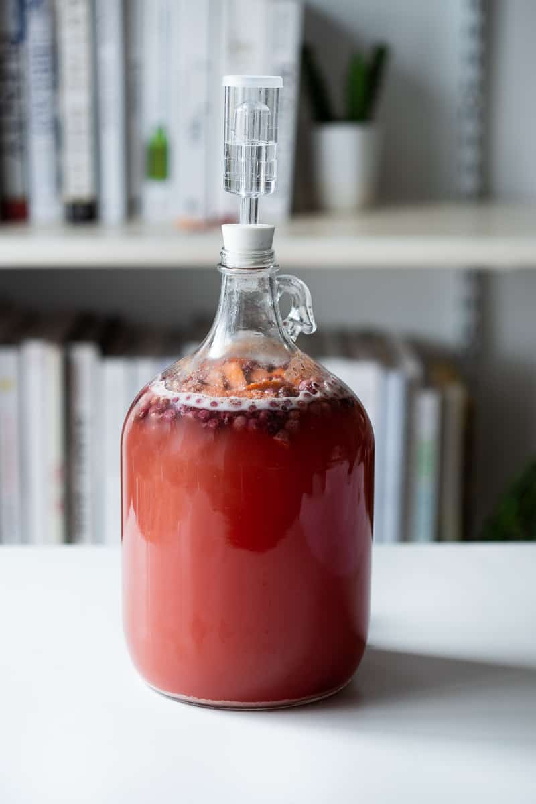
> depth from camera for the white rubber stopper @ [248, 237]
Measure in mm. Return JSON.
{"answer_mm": 961}
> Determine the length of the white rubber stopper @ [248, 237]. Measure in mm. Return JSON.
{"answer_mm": 30}
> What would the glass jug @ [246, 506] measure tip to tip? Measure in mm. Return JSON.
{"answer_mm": 299}
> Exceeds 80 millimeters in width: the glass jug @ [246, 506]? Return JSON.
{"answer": true}
